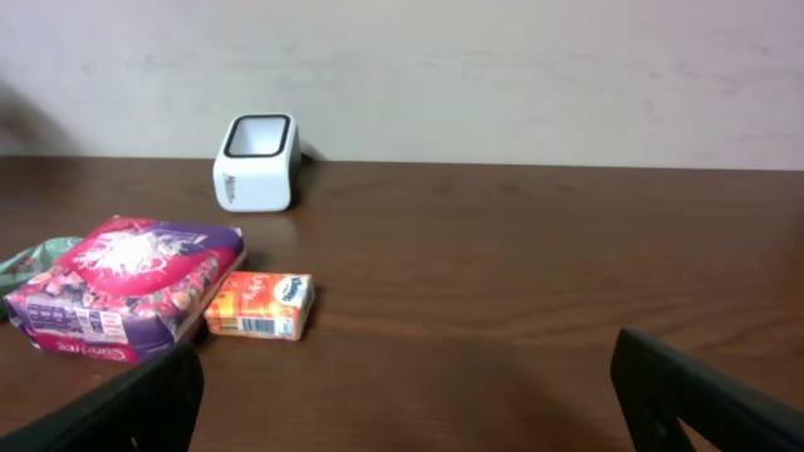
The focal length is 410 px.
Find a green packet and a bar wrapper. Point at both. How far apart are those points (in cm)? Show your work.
Green packet: pixel (38, 258), depth ≈ 35.0 cm
Bar wrapper: pixel (260, 303), depth ≈ 30.6 cm
Offset across the image ≈ 21.1 cm
Depth offset = 35.0 − 30.6 = 4.4 cm
Distance = √(offset across the image² + depth offset²) = √(21.1² + 4.4²) = 21.6 cm
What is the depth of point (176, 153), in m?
0.636
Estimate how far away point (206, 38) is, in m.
0.541
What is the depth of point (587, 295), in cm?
35.2
